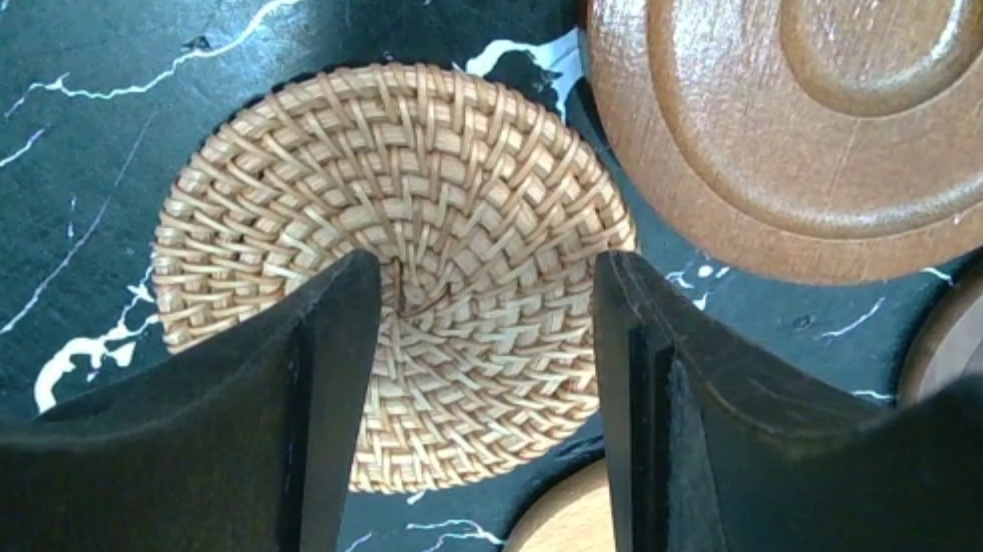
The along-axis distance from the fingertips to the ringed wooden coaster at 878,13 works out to 2.9 cm.
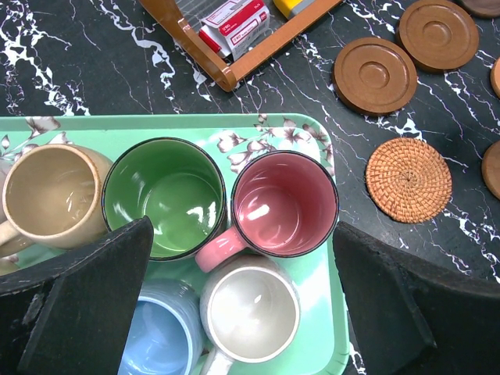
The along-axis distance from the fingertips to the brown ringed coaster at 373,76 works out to 28.7 cm.
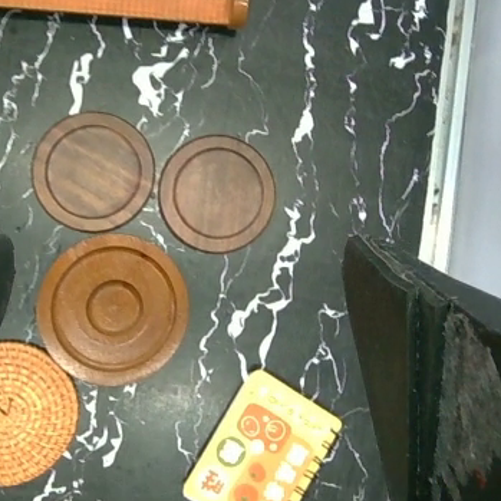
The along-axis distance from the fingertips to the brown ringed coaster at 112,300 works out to 11.4 cm.
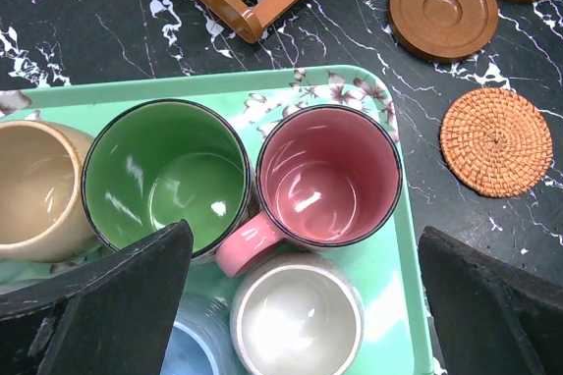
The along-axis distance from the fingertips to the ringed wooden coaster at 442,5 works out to 30.7 cm.
